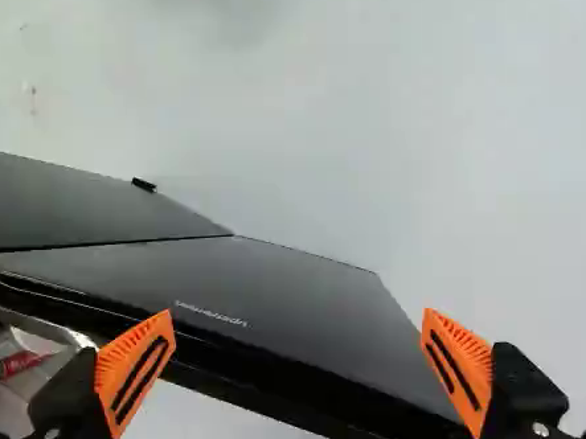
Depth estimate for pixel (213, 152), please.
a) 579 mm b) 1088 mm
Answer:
b
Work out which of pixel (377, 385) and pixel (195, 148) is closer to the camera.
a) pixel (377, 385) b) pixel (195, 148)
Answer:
a
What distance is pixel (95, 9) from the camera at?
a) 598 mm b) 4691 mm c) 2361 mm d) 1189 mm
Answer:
d
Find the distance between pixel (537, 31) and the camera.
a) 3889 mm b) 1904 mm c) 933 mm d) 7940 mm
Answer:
c
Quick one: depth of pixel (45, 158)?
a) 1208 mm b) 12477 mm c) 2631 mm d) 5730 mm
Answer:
a
